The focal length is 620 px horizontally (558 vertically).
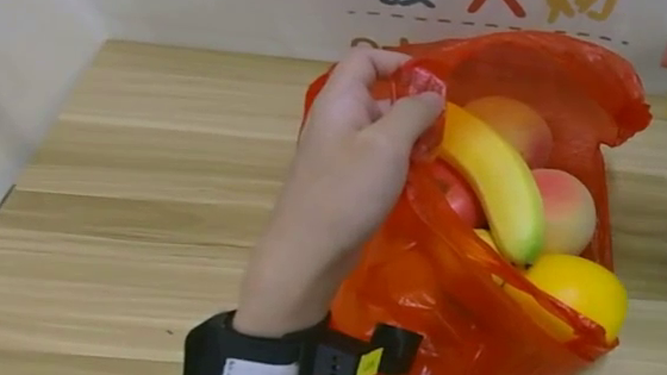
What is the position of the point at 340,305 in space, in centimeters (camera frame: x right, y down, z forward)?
(0.4, 7.8, 37.6)

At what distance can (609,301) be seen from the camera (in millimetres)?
368

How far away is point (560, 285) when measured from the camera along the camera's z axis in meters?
0.369

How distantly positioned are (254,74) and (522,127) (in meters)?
0.278

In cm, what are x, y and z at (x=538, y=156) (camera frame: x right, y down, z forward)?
(15.6, -2.9, 46.3)

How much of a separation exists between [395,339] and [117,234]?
287 mm

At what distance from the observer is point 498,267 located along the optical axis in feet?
1.076

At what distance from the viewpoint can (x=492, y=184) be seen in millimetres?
389

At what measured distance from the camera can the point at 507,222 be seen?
37.4cm

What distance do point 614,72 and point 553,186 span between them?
3.87 inches

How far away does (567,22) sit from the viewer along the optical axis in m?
0.500

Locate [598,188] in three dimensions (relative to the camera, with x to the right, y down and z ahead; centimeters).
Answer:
(21.4, -0.2, 47.7)

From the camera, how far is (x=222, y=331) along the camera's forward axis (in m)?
0.280

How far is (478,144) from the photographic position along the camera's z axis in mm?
404

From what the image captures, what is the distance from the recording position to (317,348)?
11.32 inches
